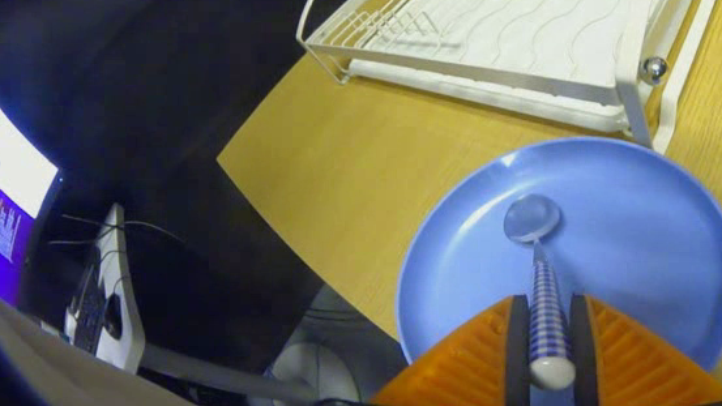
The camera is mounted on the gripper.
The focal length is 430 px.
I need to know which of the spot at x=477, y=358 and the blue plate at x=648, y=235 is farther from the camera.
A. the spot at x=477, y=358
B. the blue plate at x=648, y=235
B.

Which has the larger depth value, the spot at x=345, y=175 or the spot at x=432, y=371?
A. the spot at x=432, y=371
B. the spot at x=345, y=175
B.

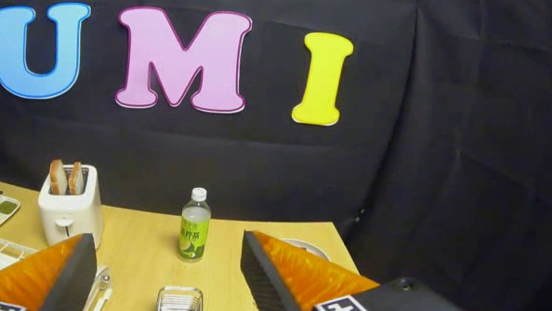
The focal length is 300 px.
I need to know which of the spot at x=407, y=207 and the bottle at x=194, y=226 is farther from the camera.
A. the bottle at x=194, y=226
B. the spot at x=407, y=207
B.

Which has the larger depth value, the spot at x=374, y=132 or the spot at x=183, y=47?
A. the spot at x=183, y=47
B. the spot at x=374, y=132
B.

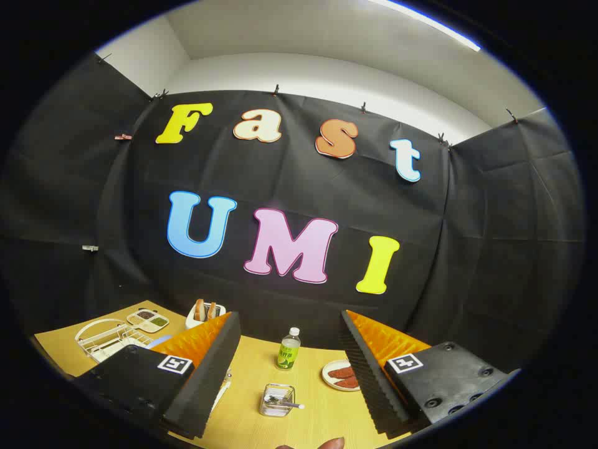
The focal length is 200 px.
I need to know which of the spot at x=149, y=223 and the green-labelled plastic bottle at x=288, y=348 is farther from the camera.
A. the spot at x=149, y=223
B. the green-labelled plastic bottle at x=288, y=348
A.

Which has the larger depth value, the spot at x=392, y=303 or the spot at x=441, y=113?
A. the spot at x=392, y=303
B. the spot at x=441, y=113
B.

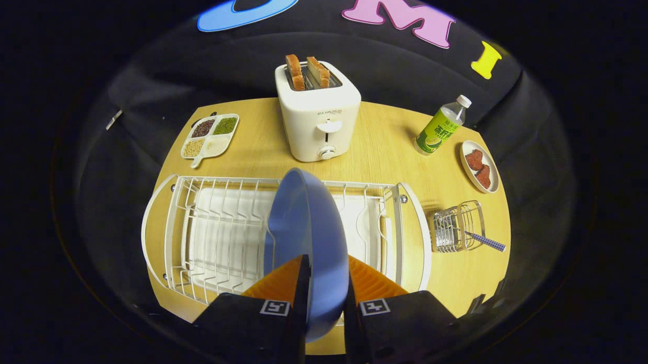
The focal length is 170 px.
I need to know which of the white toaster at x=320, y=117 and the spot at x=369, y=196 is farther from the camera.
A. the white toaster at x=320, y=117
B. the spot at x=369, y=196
B.

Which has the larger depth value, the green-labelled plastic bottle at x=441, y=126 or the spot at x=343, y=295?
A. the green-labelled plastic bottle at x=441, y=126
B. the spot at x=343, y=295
A.

